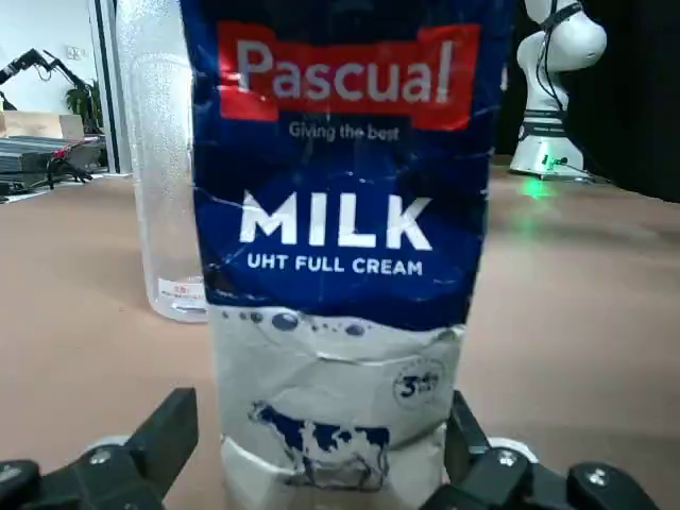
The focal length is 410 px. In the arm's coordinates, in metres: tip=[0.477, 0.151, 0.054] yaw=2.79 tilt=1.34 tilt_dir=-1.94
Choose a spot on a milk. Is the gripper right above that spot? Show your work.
Milk: at (335, 261)
Where the gripper would land: (318, 500)
Error right in the image: about 0.006 m
Error up in the image: about -0.038 m (as if seen from straight overhead; perspective puts the point's pixel above the landing spot)
Image right, in the arm's axes = (cos(yaw), sin(yaw)) = (cos(2.79), sin(2.79)) = (-0.939, 0.344)
Image up, in the arm's axes = (-sin(yaw), cos(yaw)) = (-0.344, -0.939)
Move = error right * image right + error up * image up = 0.006 * (-0.939, 0.344) + (-0.038) * (-0.344, -0.939) = (0.007, 0.038) m
New position = tip + move = (0.477, 0.151) + (0.007, 0.038) = (0.484, 0.189) m
Distance to move = sqrt(0.007^2 + 0.038^2) = 0.039 m
Lined up (within 0.02 m)? 0.039 >= 0.02, so no
